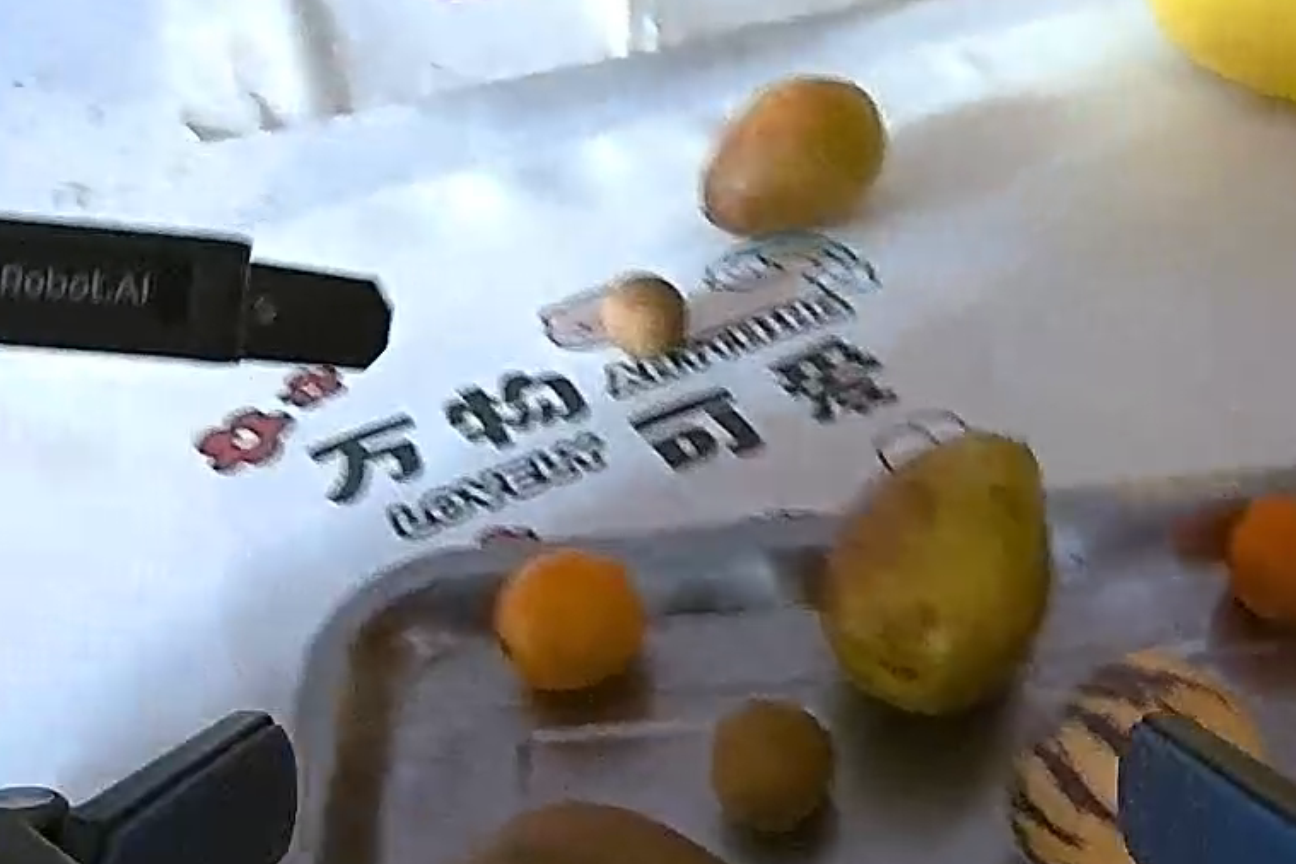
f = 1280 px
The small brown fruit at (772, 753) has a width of 1.0 inches.
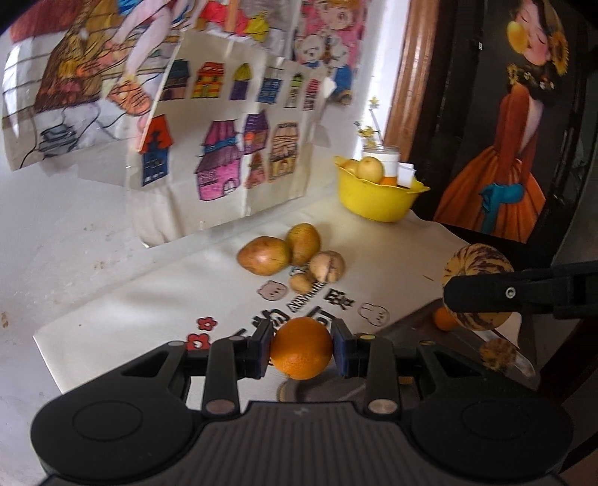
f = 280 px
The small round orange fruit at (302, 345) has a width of 1.2 inches.
